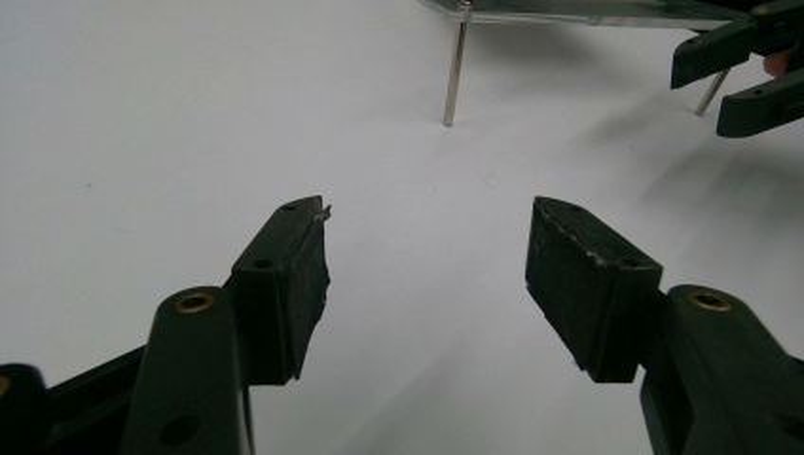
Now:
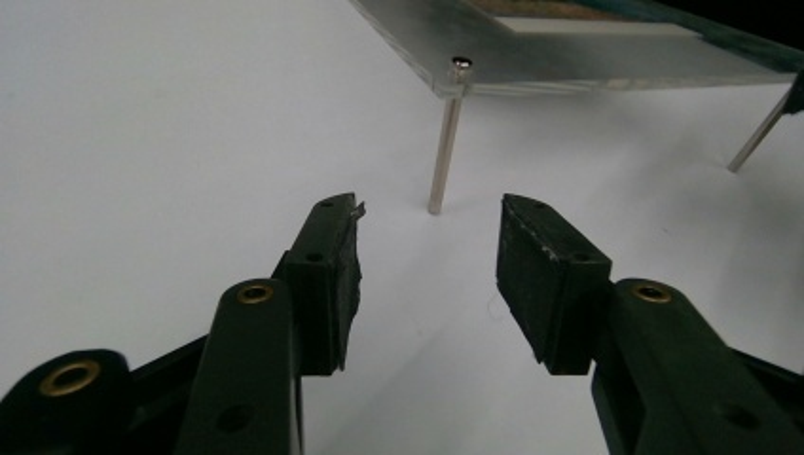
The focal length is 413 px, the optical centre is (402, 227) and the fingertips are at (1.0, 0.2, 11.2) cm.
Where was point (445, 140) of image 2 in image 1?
[457, 57]
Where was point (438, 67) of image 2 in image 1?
[446, 1]
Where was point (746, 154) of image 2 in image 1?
[708, 99]
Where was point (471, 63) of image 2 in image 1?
[472, 2]
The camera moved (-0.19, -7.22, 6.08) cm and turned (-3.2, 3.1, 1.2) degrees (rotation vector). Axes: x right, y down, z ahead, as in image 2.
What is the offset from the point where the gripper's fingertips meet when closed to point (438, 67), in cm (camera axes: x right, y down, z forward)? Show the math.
Match in image 1: (446, 1)
Lens distortion: small
Corrected for the turn = (446, 1) rotated by (3.2, -3.1, -1.2) degrees = (419, -30)
Shift in y = -30 - 67 = -97 px
Pixels from centre = -30 - 227 = -257 px
Depth = (focal length · move down - pixels from centre · move ahead) / shift = (413 · (-7.22) - (-257) · 6.08) / (-97) = (-2981.86 - (-1562.56)) / (-97) = -1419.3 / (-97) = 14.6 cm
Right of the camera = (x - centre x) · depth / focal length = (438 - 402) · 14.6 / 413 = 1.3 cm
Down from the camera = (y - centre y) · depth / focal length = (67 - 227) · 14.6 / 413 = -5.7 cm
From the fingertips = (right, down, depth) - fingertips = (1.3, -5.7, 14.6) - (1.0, 0.2, 11.2) = (0.3, -5.9, 3.4) cm
Between the fingers? no
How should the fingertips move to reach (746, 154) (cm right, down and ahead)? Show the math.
Match in image 1: (708, 99)
Lens distortion: small
Corrected for the turn = (708, 99) rotated by (3.2, -3.1, -1.2) degrees = (677, 73)
Shift in y = 73 - 154 = -81 px
Pixels from centre = 73 - 227 = -154 px
Depth = (focal length · move down - pixels from centre · move ahead) / shift = (413 · (-7.22) - (-154) · 6.08) / (-81) = (-2981.86 - (-936.32)) / (-81) = -2045.54 / (-81) = 25.3 cm
Right of the camera ≈ 21.3 cm
Down from the camera ≈ -4.5 cm
From the fingertips = (right, down, depth) - fingertips = (21.3, -4.5, 25.3) - (1.0, 0.2, 11.2) = (20.3, -4.7, 14.1) cm
Between the fingers? no
